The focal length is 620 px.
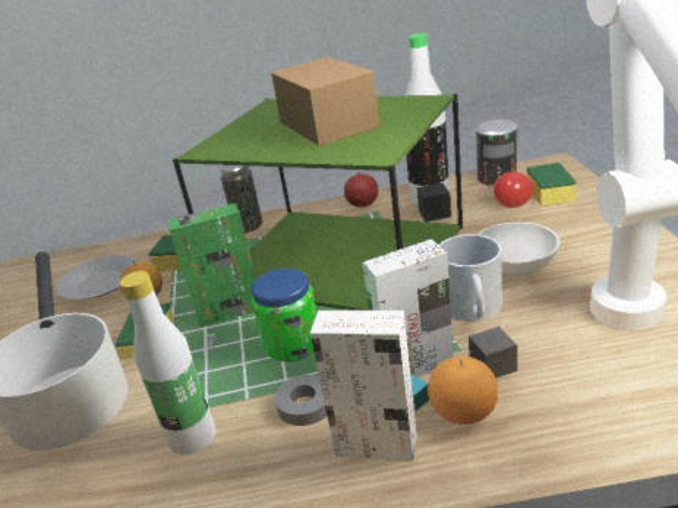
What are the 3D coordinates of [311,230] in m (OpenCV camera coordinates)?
(-0.052, -0.044, 1.166)

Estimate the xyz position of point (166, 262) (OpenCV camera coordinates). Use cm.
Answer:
(-31.3, 1.6, 111.4)

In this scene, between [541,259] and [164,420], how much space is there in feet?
1.849

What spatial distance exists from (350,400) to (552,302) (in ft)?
1.260

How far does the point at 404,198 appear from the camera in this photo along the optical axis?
48.92 inches

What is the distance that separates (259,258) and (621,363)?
23.50 inches

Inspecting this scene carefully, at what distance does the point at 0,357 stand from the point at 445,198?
0.758m

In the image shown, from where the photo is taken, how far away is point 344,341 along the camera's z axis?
60.5cm

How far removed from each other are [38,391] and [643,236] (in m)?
0.740

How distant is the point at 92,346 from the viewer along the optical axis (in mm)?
879

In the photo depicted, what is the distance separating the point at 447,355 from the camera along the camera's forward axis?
792 millimetres

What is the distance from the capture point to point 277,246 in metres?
1.130

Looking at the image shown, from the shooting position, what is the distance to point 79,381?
29.23 inches

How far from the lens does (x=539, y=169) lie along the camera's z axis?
1177mm

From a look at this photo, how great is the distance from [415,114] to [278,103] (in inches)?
8.31

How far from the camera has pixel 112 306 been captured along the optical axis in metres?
1.043

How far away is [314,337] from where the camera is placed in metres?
0.610

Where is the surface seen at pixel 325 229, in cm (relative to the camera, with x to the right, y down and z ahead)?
(-2.5, -4.6, 116.2)
